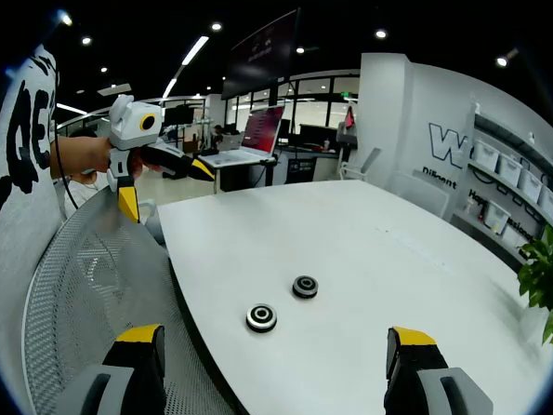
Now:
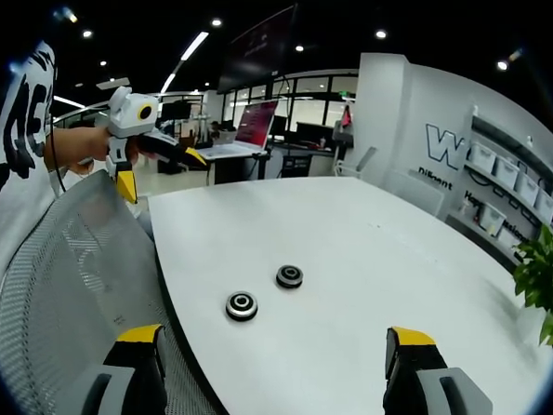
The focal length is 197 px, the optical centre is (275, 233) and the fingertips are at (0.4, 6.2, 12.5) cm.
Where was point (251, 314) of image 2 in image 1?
[271, 326]
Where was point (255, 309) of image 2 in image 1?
[274, 320]
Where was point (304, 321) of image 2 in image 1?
[321, 330]
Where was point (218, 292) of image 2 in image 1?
[237, 304]
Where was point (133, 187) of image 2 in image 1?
[134, 204]
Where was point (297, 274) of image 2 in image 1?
[313, 284]
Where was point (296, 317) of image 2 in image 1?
[313, 327]
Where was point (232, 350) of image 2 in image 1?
[254, 360]
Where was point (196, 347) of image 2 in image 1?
[218, 357]
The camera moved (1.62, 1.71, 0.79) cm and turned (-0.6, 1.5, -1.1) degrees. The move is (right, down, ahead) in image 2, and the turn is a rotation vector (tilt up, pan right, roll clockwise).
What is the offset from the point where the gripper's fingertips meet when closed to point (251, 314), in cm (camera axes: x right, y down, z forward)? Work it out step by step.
Same point in image 1: (271, 326)
Lens distortion: too large to triangulate
Depth ≈ 23.9 cm
Right of the camera ≈ -3.2 cm
Down from the camera ≈ 10.6 cm
Offset = (right, down, depth) - fingertips = (-3.2, 10.6, 23.9) - (0.4, 6.2, 12.5) = (-3.6, 4.4, 11.4) cm
Between the fingers? no
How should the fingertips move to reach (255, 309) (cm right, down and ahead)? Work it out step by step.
Same point in image 1: (274, 320)
Lens distortion: too large to triangulate
Depth ≈ 24.5 cm
Right of the camera ≈ -2.7 cm
Down from the camera ≈ 10.0 cm
Offset = (right, down, depth) - fingertips = (-2.7, 10.0, 24.5) - (0.4, 6.2, 12.5) = (-3.1, 3.8, 12.0) cm
Between the fingers? no
